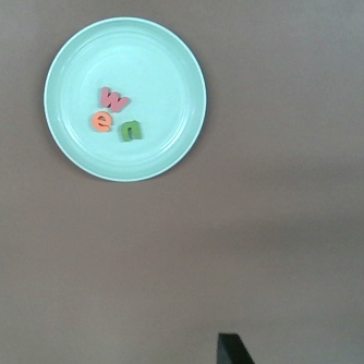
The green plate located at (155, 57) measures 200mm across.
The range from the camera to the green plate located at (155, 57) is 517mm.
